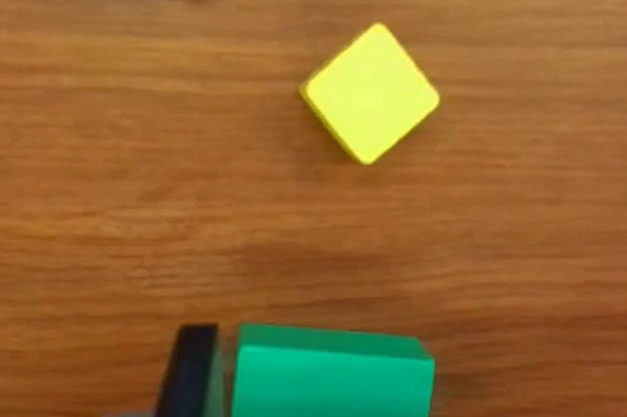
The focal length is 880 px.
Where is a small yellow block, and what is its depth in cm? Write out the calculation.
Pixel: (372, 95)
Edges: (327, 131), (413, 60)
Span in the image = √((413 − 327)² + (131 − 60)²) = 112 px
Physical span ≈ 3.1 cm
Depth = focal length × physical span / span in the image = 880 × 3.1 / 112 = 24.4 cm
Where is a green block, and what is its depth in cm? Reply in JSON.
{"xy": [327, 389], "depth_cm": 25.0}
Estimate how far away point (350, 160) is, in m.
0.28
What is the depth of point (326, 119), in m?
0.25
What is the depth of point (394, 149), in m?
0.28
